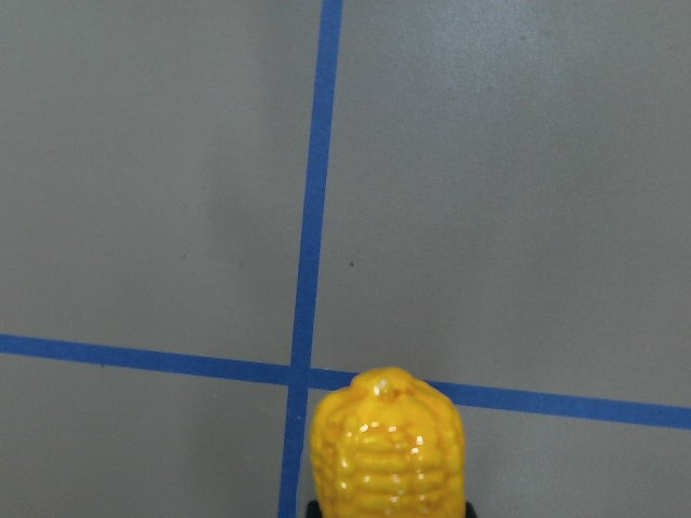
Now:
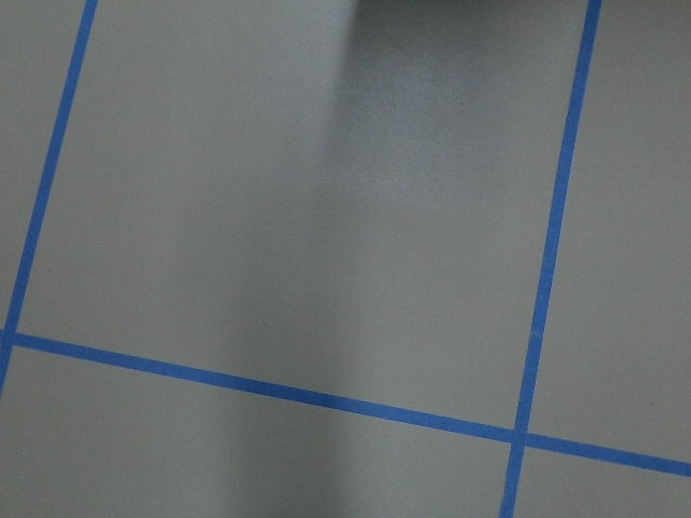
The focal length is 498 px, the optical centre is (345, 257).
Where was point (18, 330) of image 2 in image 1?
[314, 364]
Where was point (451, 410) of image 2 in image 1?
out of view
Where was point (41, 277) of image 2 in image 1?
[338, 276]
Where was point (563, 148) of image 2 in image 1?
out of view
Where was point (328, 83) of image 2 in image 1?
out of view
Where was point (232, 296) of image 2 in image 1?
[675, 275]
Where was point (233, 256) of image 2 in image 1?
[669, 206]
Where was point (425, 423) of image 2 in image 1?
out of view
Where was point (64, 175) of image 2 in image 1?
[351, 103]
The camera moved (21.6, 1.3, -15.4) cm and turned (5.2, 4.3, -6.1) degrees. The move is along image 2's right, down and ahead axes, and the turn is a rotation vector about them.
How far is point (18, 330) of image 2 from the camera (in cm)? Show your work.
In image 1: (314, 364)
Lens distortion: small
Without the rotation = (314, 364) rotated by (-5.2, -4.3, 6.1) degrees = (261, 407)
Shift in x = 261 - 18 = 243 px
Pixels from centre = 261 - 345 = -84 px
Depth = (focal length · move right - pixels from centre · move ahead) / shift = (498 · 21.6 - (-84) · (-15.4)) / 243 = (10756.8 - 1293.6) / 243 = 9463.2 / 243 = 38.9 cm
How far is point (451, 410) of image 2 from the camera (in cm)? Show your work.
In image 1: out of view, so can't triangulate
Estimated depth ≈ 37.4 cm
